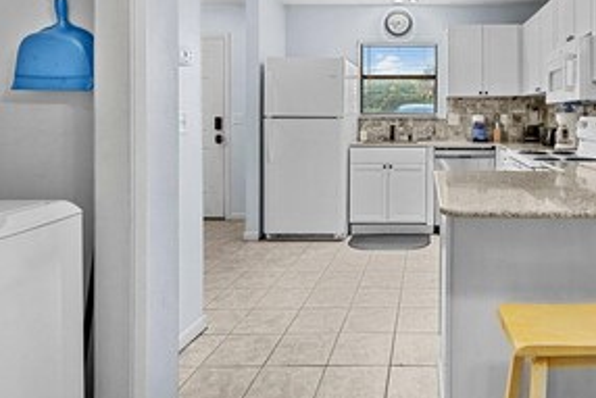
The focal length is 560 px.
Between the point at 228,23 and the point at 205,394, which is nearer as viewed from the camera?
the point at 205,394

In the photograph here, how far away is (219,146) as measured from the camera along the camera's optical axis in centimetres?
658

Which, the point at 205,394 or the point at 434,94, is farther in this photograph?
the point at 434,94

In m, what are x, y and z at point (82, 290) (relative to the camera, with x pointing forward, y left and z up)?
(1.93, 0.61, -0.25)

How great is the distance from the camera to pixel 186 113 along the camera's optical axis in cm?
327

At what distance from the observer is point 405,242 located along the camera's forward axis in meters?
5.22

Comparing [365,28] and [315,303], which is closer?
[315,303]

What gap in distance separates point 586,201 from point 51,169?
1.84 meters

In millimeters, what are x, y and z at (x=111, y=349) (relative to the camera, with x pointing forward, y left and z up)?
(2075, 556, -461)

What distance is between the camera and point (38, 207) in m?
1.80

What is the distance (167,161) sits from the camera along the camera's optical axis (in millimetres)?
2258

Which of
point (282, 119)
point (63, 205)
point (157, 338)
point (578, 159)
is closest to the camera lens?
point (63, 205)

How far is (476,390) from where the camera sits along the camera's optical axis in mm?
1959

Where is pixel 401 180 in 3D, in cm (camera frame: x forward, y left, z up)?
(544, -105, 19)

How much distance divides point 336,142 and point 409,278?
1.74m

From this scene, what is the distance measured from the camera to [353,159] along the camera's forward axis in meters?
5.55

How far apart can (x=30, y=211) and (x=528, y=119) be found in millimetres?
5031

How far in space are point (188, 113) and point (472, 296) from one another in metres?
2.00

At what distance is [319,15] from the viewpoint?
19.7 ft

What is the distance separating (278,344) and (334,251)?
203 cm

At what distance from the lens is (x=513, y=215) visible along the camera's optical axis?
1.59 m

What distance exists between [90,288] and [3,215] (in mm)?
584

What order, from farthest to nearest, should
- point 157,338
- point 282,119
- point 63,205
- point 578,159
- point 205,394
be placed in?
1. point 282,119
2. point 578,159
3. point 205,394
4. point 157,338
5. point 63,205
